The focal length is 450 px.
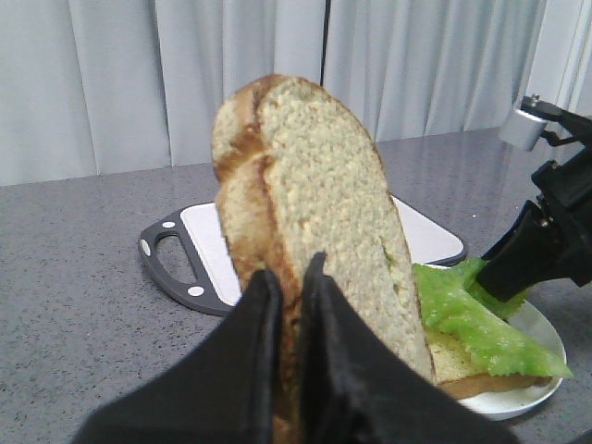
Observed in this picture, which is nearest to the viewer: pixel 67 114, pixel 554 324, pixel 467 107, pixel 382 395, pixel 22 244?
pixel 382 395

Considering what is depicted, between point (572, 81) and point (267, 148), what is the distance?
118.8cm

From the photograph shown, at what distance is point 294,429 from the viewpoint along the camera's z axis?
0.336ft

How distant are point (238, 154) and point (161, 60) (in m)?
0.630

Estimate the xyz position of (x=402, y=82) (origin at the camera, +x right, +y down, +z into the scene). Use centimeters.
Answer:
(21.3, -23.9, 91.6)

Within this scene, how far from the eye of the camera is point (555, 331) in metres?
0.383

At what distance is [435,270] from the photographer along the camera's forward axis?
39.3 centimetres

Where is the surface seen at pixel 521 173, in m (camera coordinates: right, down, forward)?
(0.390, -0.049, 0.794)

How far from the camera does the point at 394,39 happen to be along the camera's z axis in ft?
2.815

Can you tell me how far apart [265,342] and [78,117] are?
0.697 metres

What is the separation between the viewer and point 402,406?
6.3cm

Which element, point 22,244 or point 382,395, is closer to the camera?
point 382,395

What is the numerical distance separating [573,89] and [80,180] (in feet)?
3.590

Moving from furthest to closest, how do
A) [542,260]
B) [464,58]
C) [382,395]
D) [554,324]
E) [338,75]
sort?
1. [464,58]
2. [338,75]
3. [554,324]
4. [542,260]
5. [382,395]

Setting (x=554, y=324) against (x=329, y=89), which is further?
(x=329, y=89)

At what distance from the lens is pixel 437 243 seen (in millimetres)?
544

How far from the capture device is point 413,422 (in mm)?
59

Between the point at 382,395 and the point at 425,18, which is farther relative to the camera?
the point at 425,18

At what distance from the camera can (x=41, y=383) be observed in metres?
0.346

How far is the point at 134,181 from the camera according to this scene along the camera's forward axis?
0.708 meters

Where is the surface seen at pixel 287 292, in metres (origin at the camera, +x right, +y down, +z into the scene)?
(-0.002, 0.023, 0.114)

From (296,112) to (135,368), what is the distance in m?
0.292

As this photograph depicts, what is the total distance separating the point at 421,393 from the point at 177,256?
47.1 cm
